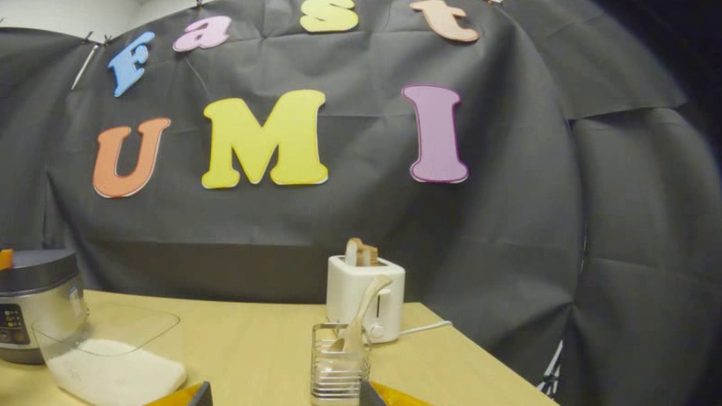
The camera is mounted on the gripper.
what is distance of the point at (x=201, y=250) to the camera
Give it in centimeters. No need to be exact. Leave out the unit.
73
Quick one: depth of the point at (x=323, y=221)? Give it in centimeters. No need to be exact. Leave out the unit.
75
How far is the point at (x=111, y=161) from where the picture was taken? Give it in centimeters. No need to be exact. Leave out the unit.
77
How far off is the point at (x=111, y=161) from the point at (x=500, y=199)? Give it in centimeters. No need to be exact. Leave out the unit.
120
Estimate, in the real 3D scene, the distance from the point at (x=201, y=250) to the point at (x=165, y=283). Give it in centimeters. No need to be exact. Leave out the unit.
18
